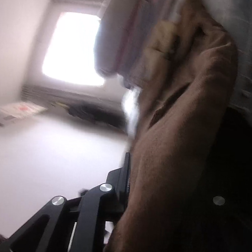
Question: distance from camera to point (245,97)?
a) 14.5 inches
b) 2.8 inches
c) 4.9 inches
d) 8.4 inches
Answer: d

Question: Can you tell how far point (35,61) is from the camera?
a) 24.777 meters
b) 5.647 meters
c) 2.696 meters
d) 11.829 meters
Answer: c

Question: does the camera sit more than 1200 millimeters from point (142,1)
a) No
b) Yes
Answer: a

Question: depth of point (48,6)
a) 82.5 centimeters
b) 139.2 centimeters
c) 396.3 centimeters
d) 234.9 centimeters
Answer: d

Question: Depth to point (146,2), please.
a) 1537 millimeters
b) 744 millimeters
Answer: b

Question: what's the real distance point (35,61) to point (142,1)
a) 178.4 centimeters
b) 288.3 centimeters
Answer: b

